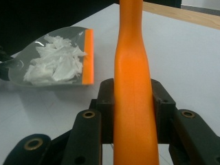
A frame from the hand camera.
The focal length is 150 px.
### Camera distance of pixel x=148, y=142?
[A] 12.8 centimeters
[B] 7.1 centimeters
B

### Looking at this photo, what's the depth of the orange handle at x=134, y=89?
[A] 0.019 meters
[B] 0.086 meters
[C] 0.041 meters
B

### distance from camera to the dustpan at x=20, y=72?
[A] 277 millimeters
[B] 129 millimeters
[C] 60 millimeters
A

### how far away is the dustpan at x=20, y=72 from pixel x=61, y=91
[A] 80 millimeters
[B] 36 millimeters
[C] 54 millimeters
A

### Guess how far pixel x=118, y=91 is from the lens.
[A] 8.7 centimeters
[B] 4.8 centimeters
A

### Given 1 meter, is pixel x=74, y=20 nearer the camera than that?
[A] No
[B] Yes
B

